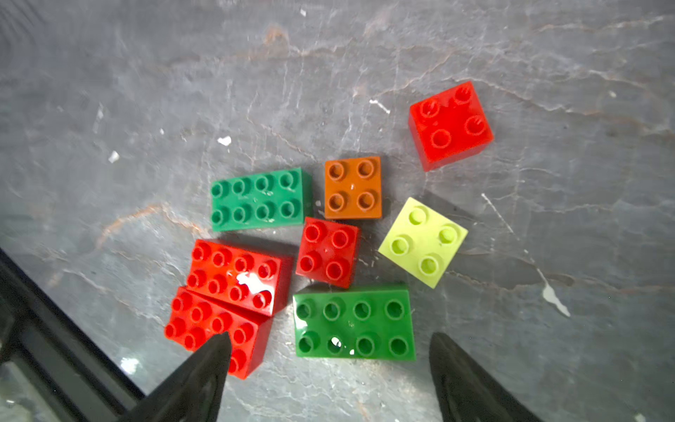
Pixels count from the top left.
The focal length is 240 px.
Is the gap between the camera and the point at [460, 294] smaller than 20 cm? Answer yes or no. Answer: yes
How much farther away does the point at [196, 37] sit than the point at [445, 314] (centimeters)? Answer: 6.8 cm
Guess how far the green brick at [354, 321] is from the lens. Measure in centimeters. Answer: 12.4 cm
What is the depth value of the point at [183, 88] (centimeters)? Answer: 19.7 cm
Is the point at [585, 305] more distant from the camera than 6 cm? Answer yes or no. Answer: yes
